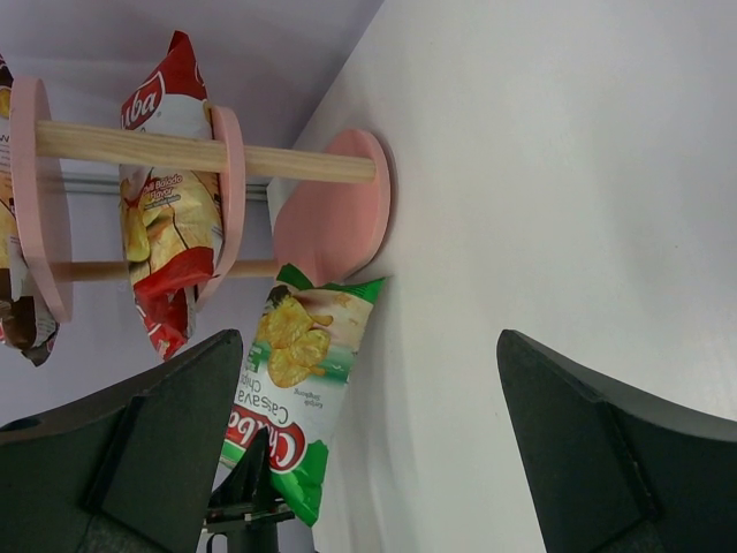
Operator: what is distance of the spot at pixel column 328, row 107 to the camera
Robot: 26.6 inches
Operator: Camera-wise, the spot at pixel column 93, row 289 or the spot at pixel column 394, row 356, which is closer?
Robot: the spot at pixel column 394, row 356
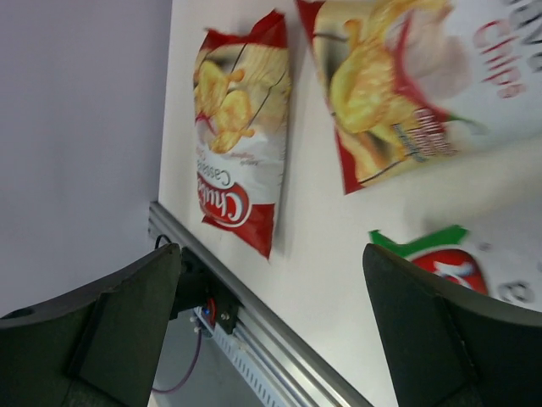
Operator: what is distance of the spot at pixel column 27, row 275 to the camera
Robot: 27.2 inches
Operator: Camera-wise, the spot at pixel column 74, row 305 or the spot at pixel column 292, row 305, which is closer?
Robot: the spot at pixel column 74, row 305
